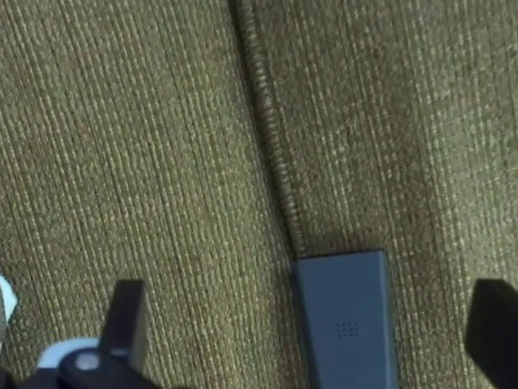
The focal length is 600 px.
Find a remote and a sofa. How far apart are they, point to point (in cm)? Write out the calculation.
Remote: at (349, 341), depth ≈ 30.1 cm
Sofa: at (88, 145), depth ≈ 29.9 cm
Difference across the image ≈ 16.3 cm
Depth difference = 30.1 − 29.9 = 0.2 cm
Total distance = √(difference across the image² + depth difference²) = √(16.3² + 0.2²) = 16.3 cm
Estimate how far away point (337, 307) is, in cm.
30.0
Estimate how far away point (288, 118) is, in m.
0.30
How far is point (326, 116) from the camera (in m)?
0.30
